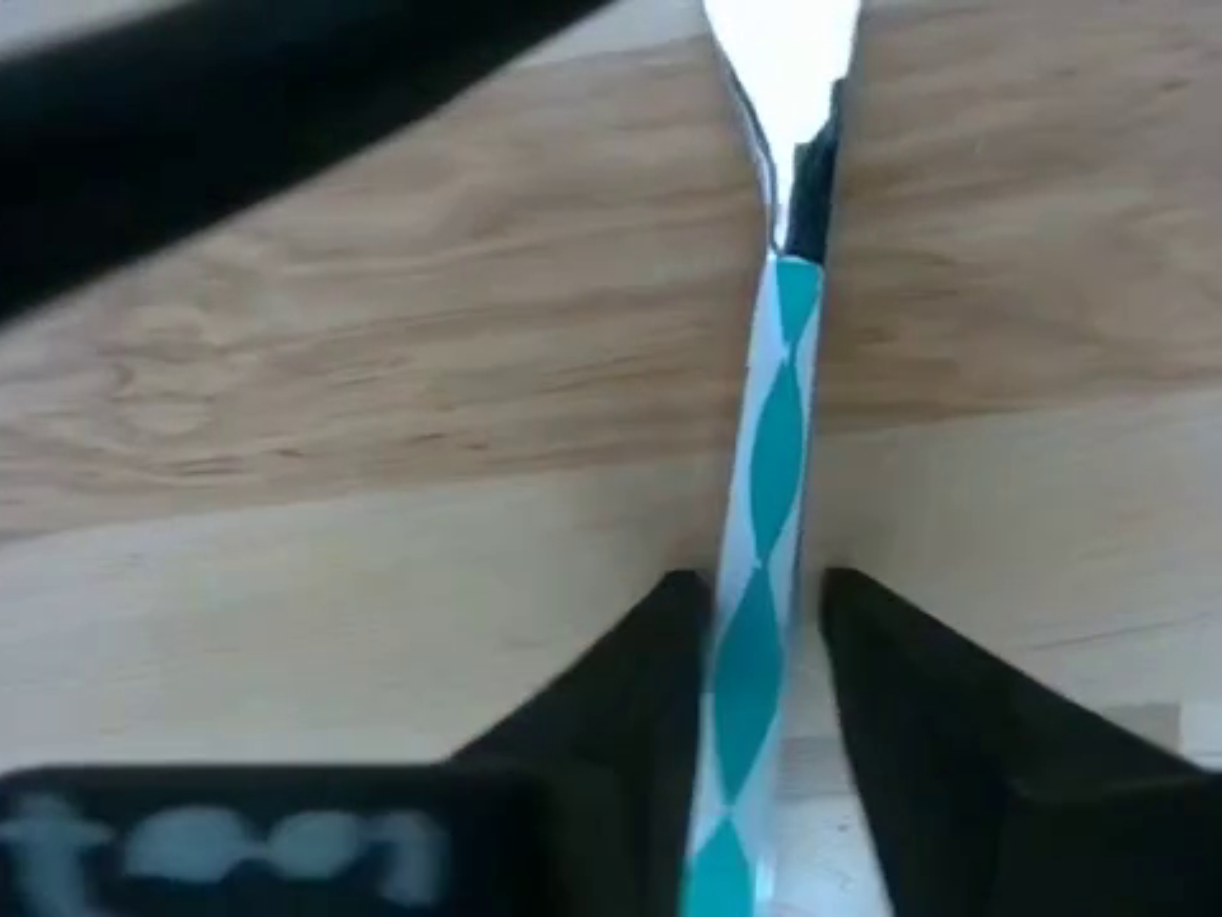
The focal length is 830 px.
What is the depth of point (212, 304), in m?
0.106
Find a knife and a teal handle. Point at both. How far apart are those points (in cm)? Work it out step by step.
Knife: at (787, 42), depth ≈ 9.3 cm
Teal handle: at (726, 867), depth ≈ 12.5 cm
Difference across the image ≈ 10.9 cm
Depth difference = 12.5 - 9.3 = 3.2 cm
Distance = √(difference across the image² + depth difference²) = √(10.9² + 3.2²) = 11.4 cm
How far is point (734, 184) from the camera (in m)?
0.103
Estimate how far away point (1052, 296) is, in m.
0.109
